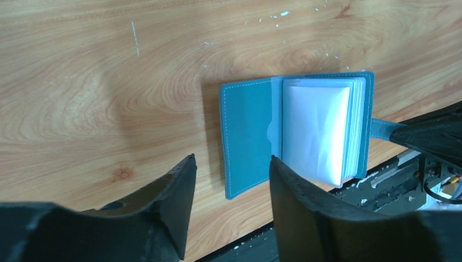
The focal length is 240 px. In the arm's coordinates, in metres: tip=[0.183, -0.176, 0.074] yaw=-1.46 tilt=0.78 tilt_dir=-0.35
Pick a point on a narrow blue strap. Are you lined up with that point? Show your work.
Narrow blue strap: pixel (382, 127)
Where the gripper would land if lowered straight down: (202, 138)
Gap right in the picture ≈ 0.153 m
Gap up in the picture ≈ 0.010 m
Picture right, in the arm's axes = (cos(yaw), sin(yaw)) = (cos(-1.46), sin(-1.46)) = (0.111, -0.994)
Picture up, in the arm's axes = (-sin(yaw), cos(yaw)) = (0.994, 0.111)
Move = gap right · picture right + gap up · picture up = 0.153 · (0.111, -0.994) + 0.010 · (0.994, 0.111) = (0.027, -0.151) m
Goal = tip + move = (0.183, -0.176) + (0.027, -0.151) = (0.210, -0.327) m
Distance to move = √(0.027² + (-0.151)²) = 0.153 m
Lined up (within 0.02 m)? 0.153 ≥ 0.02, so no
